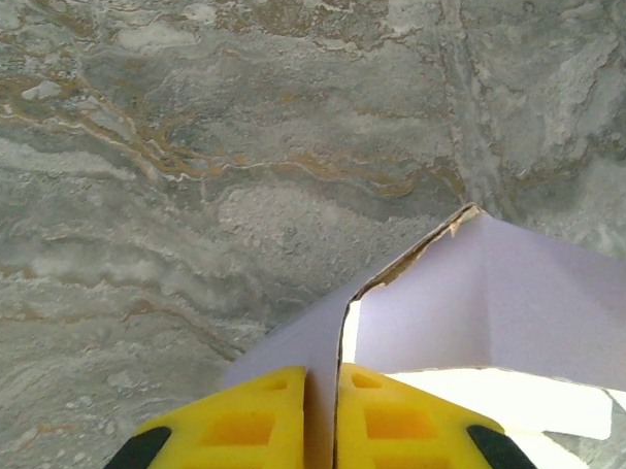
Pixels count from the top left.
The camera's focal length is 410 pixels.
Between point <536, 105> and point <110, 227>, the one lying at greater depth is point <536, 105>.
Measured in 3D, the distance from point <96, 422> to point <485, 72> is 0.328 m.
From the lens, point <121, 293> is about 0.192 m away.
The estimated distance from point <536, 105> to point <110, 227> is 0.314 m.
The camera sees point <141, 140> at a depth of 0.206 m.
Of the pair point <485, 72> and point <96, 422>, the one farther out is point <485, 72>.
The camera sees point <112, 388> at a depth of 0.185 m.
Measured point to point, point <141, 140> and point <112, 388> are 0.121 m apart.
